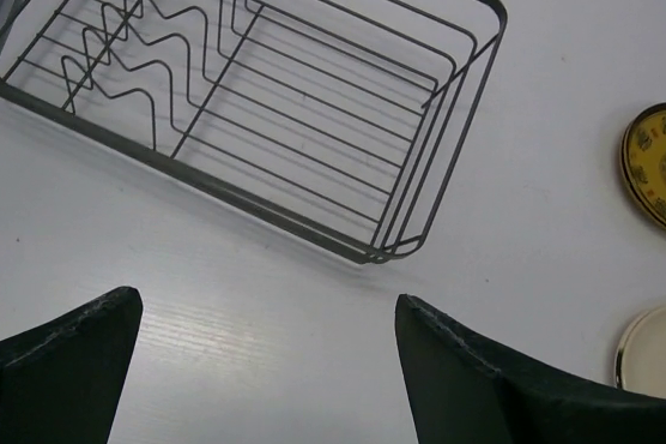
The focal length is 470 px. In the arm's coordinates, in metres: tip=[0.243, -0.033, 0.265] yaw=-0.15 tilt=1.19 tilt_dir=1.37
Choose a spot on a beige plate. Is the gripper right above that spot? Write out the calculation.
Beige plate: at (643, 347)
Where the gripper would land: (242, 360)
Offset right in the image ≈ 0.362 m
Offset up in the image ≈ 0.015 m
Image right, in the arm's axes = (cos(yaw), sin(yaw)) = (cos(-0.15), sin(-0.15)) = (0.989, -0.149)
Image up, in the arm's axes = (-sin(yaw), cos(yaw)) = (0.149, 0.989)
Move = offset right · image right + offset up · image up = 0.362 · (0.989, -0.149) + 0.015 · (0.149, 0.989) = (0.360, -0.039) m
Goal = tip + move = (0.243, -0.033) + (0.360, -0.039) = (0.603, -0.072) m
Length of the move = √(0.360² + (-0.039)²) = 0.362 m
Lined up (within 0.02 m)? 0.362 ≥ 0.02, so no
